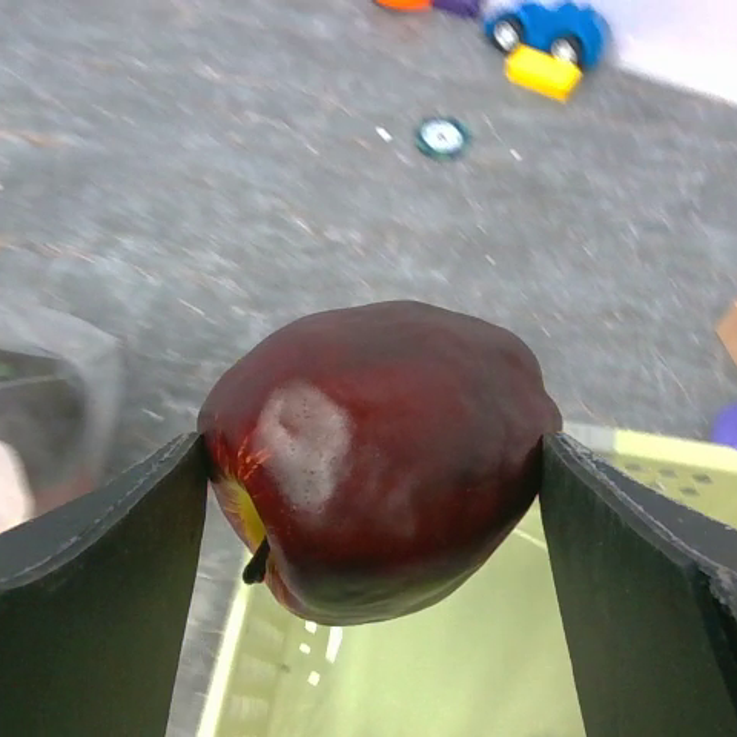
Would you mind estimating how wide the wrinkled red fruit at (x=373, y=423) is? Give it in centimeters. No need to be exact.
That'd be about 8 cm.
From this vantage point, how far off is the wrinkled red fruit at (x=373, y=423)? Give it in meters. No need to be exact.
Estimated at 0.13 m.
